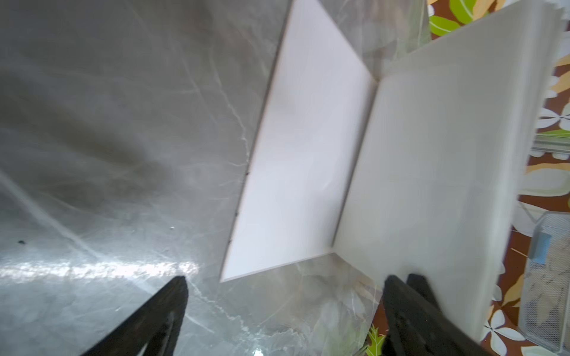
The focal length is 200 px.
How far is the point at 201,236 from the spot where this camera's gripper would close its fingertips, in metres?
0.09

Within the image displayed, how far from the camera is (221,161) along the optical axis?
0.15 metres

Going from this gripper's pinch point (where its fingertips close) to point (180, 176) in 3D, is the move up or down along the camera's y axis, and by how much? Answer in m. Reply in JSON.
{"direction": "up", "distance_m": 0.050}

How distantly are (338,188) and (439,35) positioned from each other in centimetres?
40.4

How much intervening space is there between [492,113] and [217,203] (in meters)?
0.24

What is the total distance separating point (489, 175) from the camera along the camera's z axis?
6.40 inches

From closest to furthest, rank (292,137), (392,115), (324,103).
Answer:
1. (292,137)
2. (324,103)
3. (392,115)

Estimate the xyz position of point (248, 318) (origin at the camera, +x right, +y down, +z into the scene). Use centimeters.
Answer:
(-3.7, 14.3, 21.4)

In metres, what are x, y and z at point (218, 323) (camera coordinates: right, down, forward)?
(-0.060, 0.129, 0.186)

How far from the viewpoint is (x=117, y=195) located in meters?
0.11

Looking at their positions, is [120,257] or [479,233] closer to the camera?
[120,257]

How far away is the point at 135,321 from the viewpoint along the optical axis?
6.7 cm

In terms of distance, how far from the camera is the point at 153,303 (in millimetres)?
75

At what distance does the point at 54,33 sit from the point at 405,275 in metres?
0.29

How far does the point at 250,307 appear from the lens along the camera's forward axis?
0.21m

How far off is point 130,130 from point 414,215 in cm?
24.4

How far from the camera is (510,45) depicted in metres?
0.16

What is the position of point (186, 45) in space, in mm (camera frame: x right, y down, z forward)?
(-56, -71, 116)

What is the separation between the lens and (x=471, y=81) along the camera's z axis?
180 mm

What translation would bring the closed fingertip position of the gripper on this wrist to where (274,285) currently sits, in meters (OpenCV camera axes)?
(-0.011, 0.067, 0.135)

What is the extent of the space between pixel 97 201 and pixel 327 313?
387 millimetres

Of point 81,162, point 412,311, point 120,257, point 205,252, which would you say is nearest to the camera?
point 412,311

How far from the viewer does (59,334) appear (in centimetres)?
10.8

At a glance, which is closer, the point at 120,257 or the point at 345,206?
the point at 120,257

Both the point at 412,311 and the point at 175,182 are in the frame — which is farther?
the point at 175,182

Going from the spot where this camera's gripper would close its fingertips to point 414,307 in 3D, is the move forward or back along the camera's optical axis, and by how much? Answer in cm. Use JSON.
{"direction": "back", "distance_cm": 2.2}

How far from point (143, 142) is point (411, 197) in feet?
0.78
